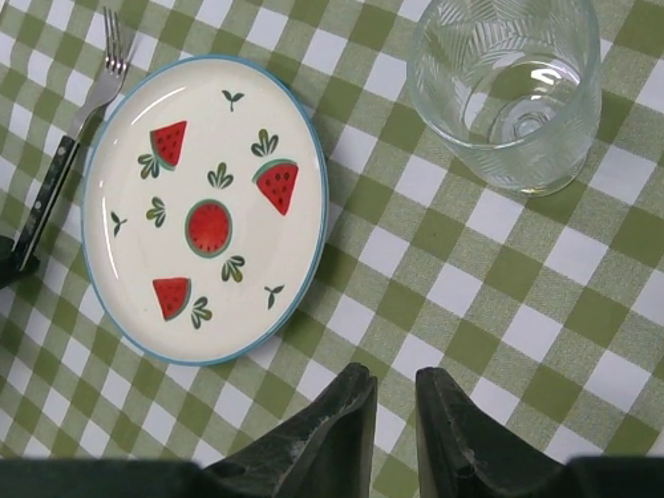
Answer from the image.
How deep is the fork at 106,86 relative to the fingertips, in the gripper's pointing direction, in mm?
305 millimeters or so.
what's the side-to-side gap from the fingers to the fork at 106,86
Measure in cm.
It's 22.7 centimeters to the left.
